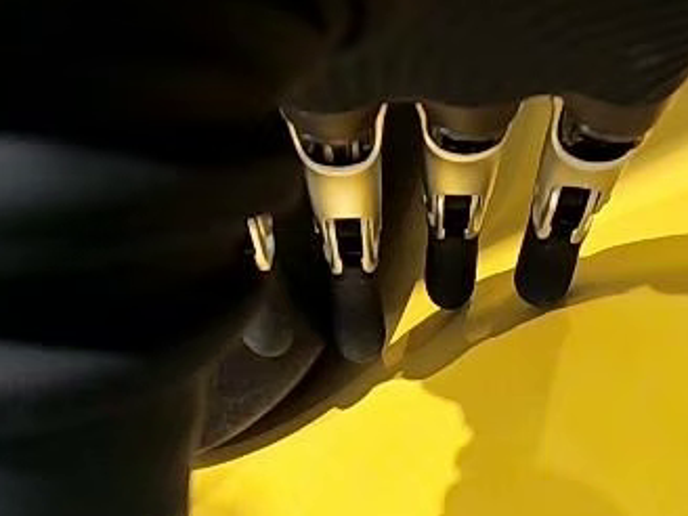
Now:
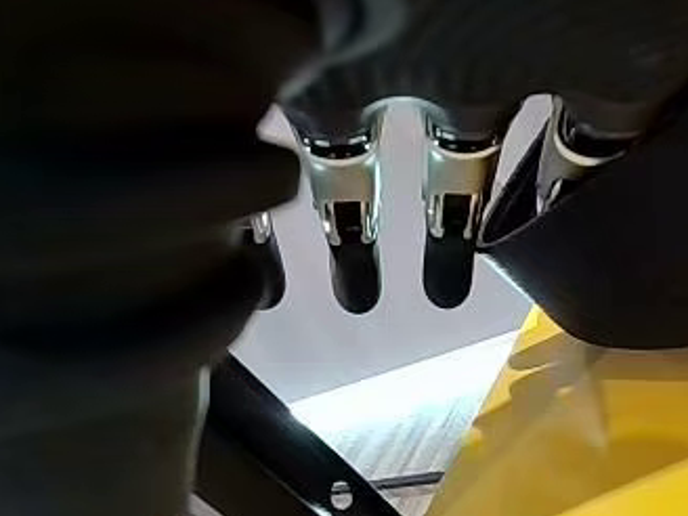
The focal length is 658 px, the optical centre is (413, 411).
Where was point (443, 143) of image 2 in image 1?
on the gripper
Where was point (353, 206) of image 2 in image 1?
on the gripper
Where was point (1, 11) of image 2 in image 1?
on the gripper
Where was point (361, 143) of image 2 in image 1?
on the gripper
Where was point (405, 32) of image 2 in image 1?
on the gripper
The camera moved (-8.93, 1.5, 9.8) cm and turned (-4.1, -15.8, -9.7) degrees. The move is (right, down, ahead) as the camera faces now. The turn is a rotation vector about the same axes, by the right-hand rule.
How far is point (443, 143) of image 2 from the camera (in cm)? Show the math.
Same point in image 1: it moves with the camera, so can't triangulate
Depth ≈ 13.9 cm
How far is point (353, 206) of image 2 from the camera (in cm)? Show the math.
Same point in image 1: it moves with the camera, so can't triangulate
Depth ≈ 15.6 cm
